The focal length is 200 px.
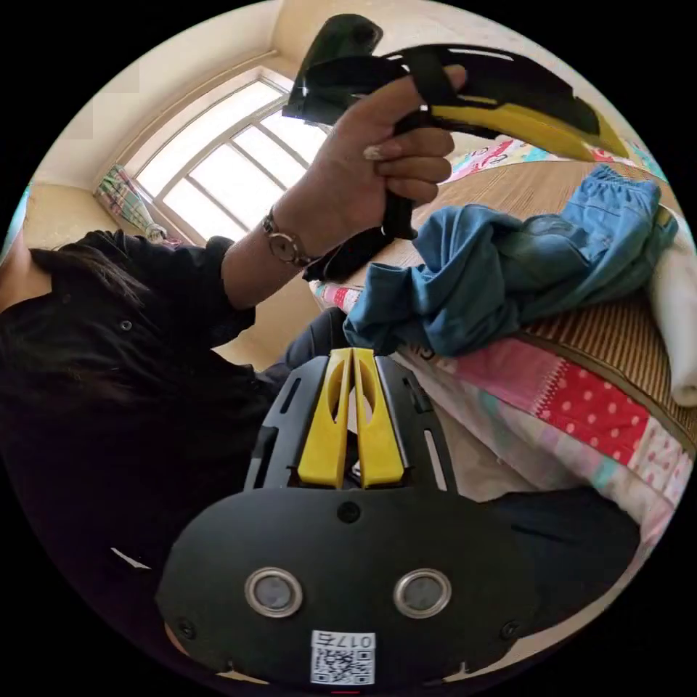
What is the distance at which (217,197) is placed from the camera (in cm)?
109.8

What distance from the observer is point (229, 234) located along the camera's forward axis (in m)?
1.244

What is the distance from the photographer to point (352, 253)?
0.576 meters

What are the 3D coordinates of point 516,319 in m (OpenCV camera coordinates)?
(0.148, -0.032, 0.141)

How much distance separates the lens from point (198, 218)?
1.114m

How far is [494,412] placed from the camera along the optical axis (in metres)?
0.149

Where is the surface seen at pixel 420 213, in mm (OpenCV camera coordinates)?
(241, -475, 558)

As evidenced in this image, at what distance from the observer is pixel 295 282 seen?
1.453 m

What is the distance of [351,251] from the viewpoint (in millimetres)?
573

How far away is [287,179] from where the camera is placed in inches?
47.29

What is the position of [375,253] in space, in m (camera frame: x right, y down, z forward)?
(0.087, -0.321, 0.589)

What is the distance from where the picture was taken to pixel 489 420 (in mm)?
160
